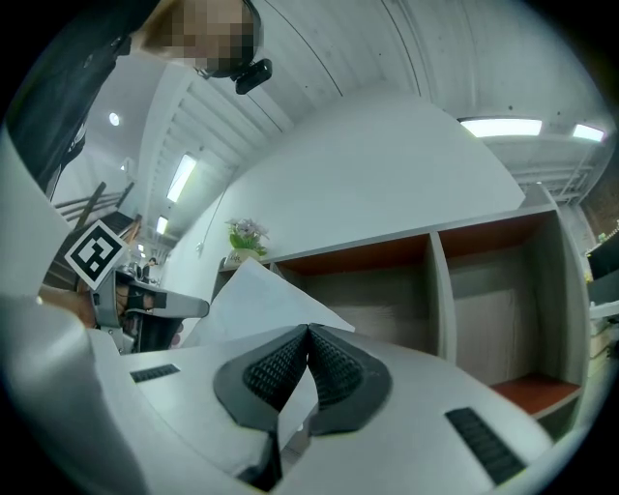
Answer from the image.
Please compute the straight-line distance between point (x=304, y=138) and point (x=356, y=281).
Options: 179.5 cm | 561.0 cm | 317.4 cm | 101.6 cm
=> 101.6 cm
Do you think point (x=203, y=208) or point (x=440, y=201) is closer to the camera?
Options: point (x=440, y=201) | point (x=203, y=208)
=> point (x=440, y=201)
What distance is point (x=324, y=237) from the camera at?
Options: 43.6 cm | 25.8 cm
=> 43.6 cm
